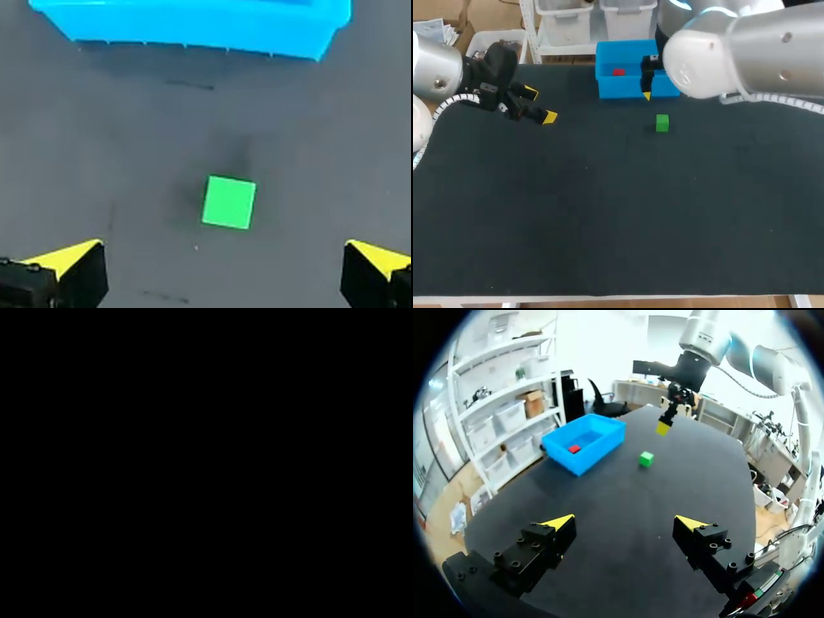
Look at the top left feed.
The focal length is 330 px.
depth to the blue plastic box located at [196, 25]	22 centimeters
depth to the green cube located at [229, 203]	20 centimeters
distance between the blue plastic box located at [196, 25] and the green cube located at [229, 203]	12 centimeters
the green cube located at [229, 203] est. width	3 centimeters
